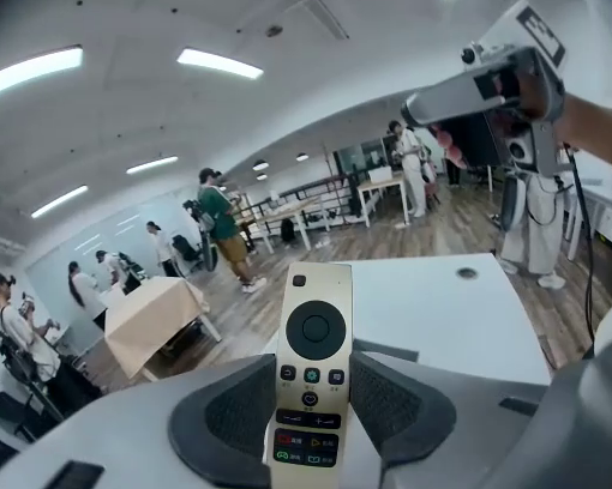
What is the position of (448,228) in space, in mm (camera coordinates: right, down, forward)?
(2048, -283, 2239)

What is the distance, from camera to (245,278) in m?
2.348

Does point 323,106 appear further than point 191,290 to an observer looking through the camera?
Yes

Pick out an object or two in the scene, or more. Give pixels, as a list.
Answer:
- cream remote control (311, 402)

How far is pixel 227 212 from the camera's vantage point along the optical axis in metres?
2.064

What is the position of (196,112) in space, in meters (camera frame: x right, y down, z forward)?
(-2.542, -3.150, 3.483)

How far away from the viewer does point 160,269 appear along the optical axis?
415.6 cm

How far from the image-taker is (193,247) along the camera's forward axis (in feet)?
16.492

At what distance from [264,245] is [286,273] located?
195.8 cm

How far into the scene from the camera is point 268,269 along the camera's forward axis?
9.755 ft

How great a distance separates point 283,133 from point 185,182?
3.490 metres

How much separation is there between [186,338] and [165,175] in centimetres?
478.5

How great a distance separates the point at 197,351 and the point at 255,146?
13.402 feet

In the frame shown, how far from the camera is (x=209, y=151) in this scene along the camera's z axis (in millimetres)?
4533

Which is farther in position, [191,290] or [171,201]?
[171,201]

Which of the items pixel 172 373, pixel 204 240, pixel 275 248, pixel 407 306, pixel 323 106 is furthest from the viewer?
pixel 275 248

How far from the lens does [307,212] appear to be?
4.320m

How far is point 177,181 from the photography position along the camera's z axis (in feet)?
15.414
